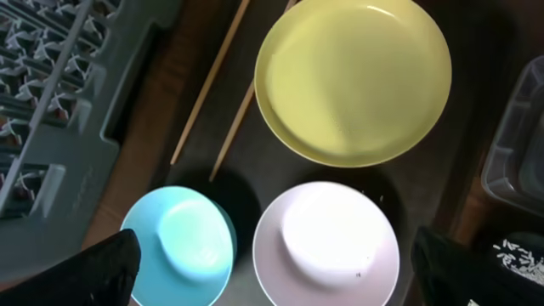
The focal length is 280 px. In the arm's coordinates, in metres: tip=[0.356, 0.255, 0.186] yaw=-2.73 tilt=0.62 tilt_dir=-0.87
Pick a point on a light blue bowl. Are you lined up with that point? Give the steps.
Light blue bowl: pixel (182, 226)
Going straight down, the gripper lands at: (307, 216)
Gap right in the image ≈ -0.137 m
Gap up in the image ≈ -0.013 m
Image right, in the arm's axes = (cos(yaw), sin(yaw)) = (cos(-2.73), sin(-2.73)) = (-0.916, -0.400)
Image up, in the arm's axes = (-sin(yaw), cos(yaw)) = (0.400, -0.916)
Move = gap right × image right + gap up × image up = -0.137 × (-0.916, -0.400) + (-0.013) × (0.400, -0.916) = (0.120, 0.067) m
Target = tip + move = (0.356, 0.255) + (0.120, 0.067) = (0.476, 0.322) m
Length of the move = √(0.120² + 0.067²) = 0.137 m
Lined up (within 0.02 m)? 0.137 ≥ 0.02, so no
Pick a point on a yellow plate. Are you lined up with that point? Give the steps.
Yellow plate: pixel (354, 67)
Going straight down, the gripper lands at: (307, 216)
Gap right in the image ≈ 0.050 m
Gap up in the image ≈ 0.150 m
Image right, in the arm's axes = (cos(yaw), sin(yaw)) = (cos(-2.73), sin(-2.73)) = (-0.916, -0.400)
Image up, in the arm's axes = (-sin(yaw), cos(yaw)) = (0.400, -0.916)
Move = gap right × image right + gap up × image up = 0.050 × (-0.916, -0.400) + 0.150 × (0.400, -0.916) = (0.014, -0.157) m
Target = tip + move = (0.356, 0.255) + (0.014, -0.157) = (0.370, 0.098) m
Length of the move = √(0.014² + (-0.157)²) = 0.158 m
Lined up (within 0.02 m)? 0.158 ≥ 0.02, so no
